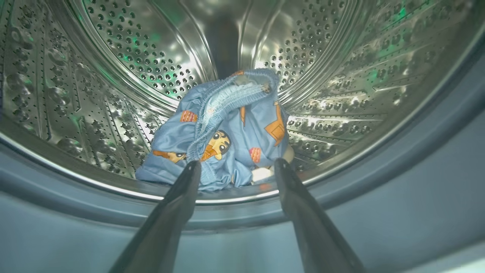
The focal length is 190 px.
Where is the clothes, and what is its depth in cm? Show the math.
Pixel: (223, 129)
Endpoints: (201, 83), (219, 189)
Size in the image = √((219 − 201)² + (189 − 83)²) = 108 px
Physical size ≈ 11.3 cm
Distance = focal length × physical size / size in the image = 190 × 11.3 / 108 = 19.9 cm
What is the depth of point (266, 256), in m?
0.13
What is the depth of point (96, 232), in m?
0.12
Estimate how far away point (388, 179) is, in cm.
11.6
